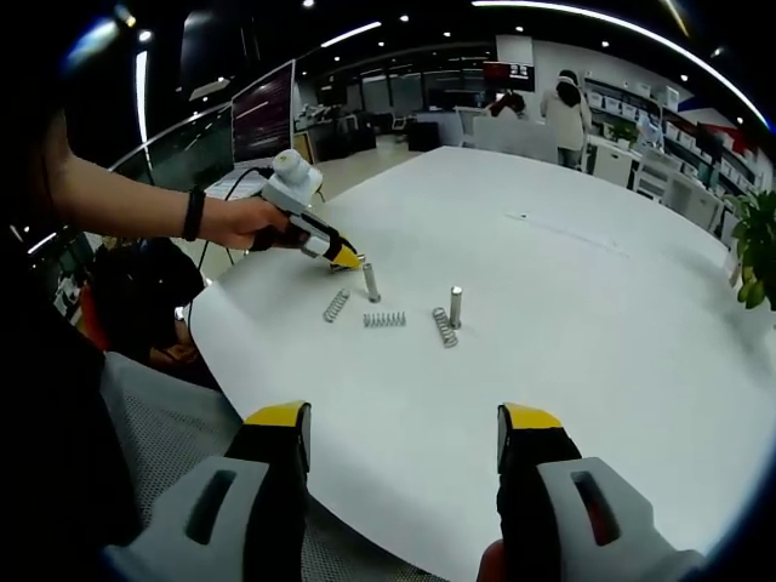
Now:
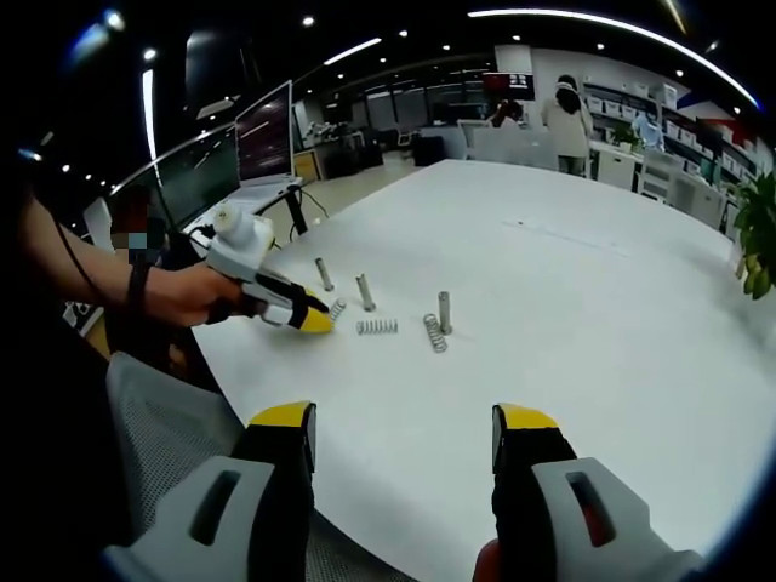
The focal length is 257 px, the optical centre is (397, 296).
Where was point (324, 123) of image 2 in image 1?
[318, 105]
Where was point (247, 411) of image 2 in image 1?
[246, 408]
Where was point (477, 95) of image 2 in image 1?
[475, 82]
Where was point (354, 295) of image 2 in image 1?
[359, 285]
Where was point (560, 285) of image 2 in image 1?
[565, 282]
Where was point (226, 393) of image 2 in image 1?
[224, 390]
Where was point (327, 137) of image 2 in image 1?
[320, 119]
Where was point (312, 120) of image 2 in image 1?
[306, 102]
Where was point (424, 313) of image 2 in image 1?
[433, 306]
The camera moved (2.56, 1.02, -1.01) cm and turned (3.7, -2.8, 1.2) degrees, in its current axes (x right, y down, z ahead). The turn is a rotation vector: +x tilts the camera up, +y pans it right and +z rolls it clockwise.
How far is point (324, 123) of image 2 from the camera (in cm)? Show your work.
Match in image 1: (318, 105)
Lens distortion: too large to triangulate
Depth ≈ 445.5 cm
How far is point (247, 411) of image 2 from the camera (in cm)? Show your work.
Match in image 1: (246, 408)
Lens distortion: too large to triangulate
Depth ≈ 25.4 cm
